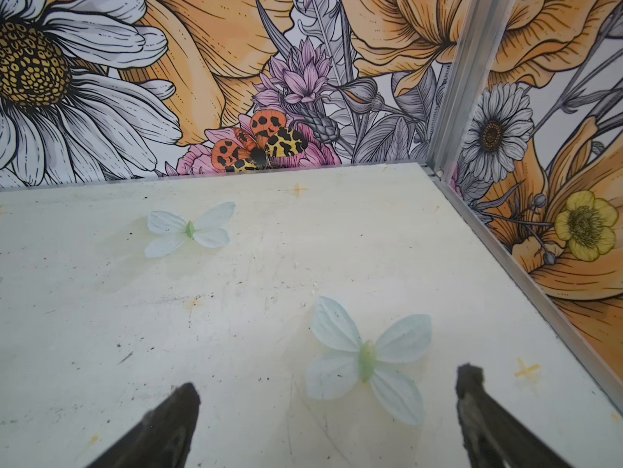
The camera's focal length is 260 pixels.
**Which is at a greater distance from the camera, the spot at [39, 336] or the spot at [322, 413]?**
The spot at [39, 336]

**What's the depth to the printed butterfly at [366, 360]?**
199 millimeters

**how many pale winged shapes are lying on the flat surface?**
there are two of them.

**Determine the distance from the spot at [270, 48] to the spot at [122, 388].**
373 millimeters

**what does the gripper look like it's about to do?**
probably pick up a butterfly-shaped piece

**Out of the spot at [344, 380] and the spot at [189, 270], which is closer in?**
The spot at [344, 380]

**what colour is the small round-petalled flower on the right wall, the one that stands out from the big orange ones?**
yellow

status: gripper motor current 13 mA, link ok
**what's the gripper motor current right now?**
the gripper motor current is 13 mA.

